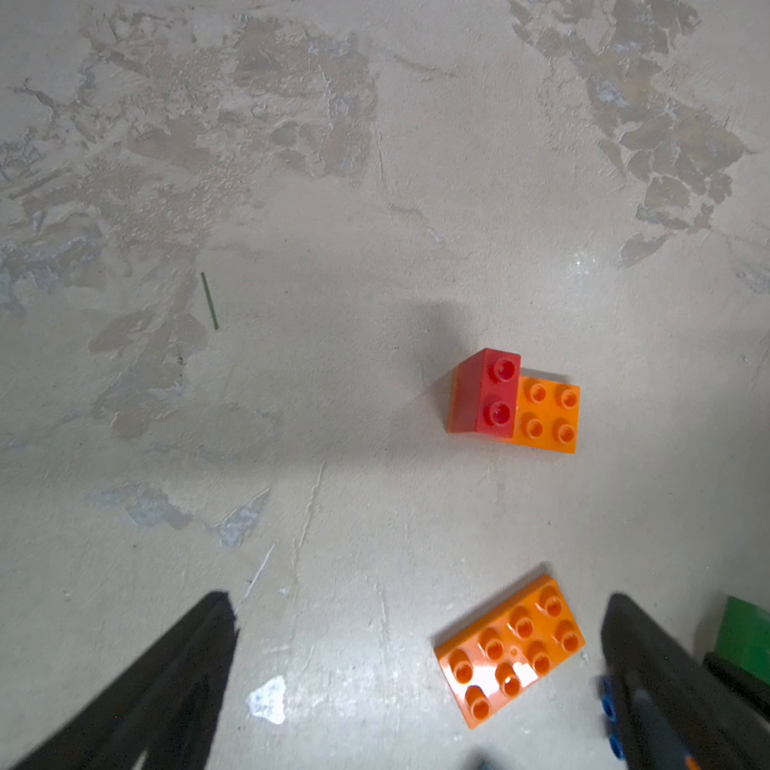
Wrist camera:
wrist-cam gripper alignment to the long orange brick seen at x=512, y=649 ... right: 4.1 cm, down: 10.1 cm
the red brick seen at x=494, y=393 sideways correction ... right: 3.0 cm
the orange base brick seen at x=552, y=414 lateral side vs the fingertips ... right
